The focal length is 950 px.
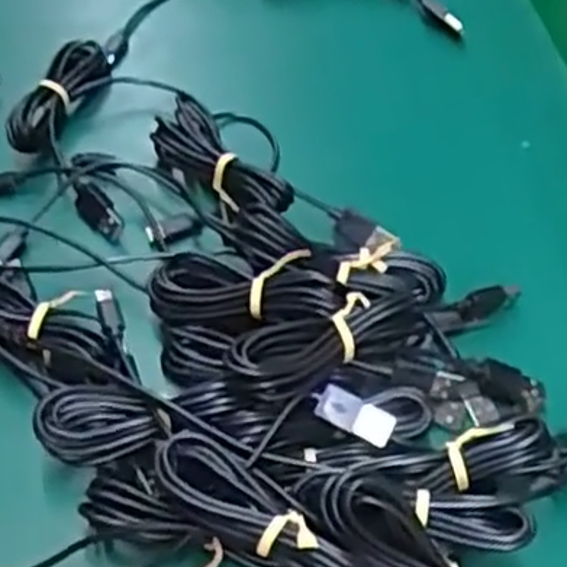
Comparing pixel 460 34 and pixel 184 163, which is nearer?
pixel 184 163

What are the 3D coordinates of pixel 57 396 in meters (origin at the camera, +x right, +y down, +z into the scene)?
(-0.092, 0.046, 0.384)

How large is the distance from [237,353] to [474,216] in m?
0.29

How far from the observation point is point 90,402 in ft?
1.27

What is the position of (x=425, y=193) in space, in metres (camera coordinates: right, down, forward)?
(0.095, -0.060, 0.634)

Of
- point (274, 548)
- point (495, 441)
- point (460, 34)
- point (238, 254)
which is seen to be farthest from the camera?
point (460, 34)

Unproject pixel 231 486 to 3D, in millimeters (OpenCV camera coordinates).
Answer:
(-19, 75, 348)

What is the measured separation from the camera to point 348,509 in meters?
0.34

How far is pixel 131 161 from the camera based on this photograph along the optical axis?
19.60 inches

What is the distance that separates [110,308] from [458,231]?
0.29 meters

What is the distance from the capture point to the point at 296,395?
38.2 centimetres

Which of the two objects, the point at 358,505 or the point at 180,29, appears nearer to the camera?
the point at 358,505

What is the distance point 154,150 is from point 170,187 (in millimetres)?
23

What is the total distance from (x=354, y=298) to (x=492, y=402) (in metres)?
0.08

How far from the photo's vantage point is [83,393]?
385 mm

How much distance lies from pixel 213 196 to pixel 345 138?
7.37 inches

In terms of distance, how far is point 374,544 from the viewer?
34.3 cm

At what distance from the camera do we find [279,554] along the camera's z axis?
334 millimetres

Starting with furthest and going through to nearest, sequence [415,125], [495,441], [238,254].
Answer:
[415,125]
[238,254]
[495,441]

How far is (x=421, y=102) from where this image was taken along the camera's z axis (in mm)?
607

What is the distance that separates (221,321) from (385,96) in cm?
25.1

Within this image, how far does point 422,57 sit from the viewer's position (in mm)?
583

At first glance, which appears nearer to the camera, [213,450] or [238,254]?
[213,450]
